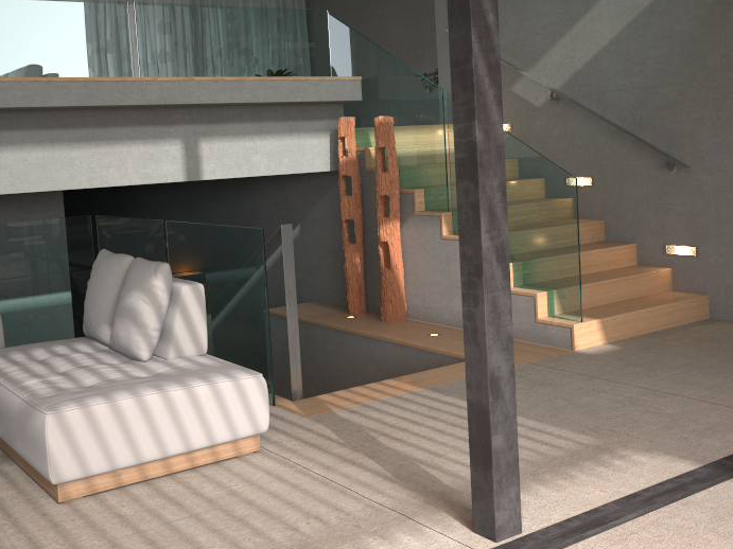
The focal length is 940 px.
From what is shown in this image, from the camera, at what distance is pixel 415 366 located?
6.60 m

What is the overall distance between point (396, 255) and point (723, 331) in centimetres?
247

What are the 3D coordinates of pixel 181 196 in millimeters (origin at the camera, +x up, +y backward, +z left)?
(915, -10964, 2155)

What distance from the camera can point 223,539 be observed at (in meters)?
3.46

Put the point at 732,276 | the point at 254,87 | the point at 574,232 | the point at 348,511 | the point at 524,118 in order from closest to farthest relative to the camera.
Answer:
the point at 348,511 < the point at 574,232 < the point at 732,276 < the point at 254,87 < the point at 524,118

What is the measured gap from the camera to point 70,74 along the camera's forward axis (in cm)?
655

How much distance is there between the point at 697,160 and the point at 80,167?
4461 millimetres

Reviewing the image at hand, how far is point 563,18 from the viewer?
7606mm

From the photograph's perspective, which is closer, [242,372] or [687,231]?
[242,372]

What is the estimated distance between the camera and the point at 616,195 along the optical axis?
740cm

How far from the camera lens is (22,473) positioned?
4336 millimetres

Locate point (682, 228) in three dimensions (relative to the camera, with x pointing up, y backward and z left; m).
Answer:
(0.34, -6.93, -2.36)

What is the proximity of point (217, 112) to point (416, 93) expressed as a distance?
1.56m

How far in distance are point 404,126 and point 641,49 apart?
191 centimetres

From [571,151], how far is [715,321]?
1892 mm

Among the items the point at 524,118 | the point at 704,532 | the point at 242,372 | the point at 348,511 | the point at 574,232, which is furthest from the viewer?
the point at 524,118

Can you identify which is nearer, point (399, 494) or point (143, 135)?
point (399, 494)

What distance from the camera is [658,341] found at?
20.3ft

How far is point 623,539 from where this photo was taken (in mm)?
3284

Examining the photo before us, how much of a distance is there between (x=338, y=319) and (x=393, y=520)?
4192mm

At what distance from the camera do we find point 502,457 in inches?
129

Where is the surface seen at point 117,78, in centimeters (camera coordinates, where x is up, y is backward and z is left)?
(137, -652, 174)

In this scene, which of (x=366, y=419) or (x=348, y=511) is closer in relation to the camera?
(x=348, y=511)
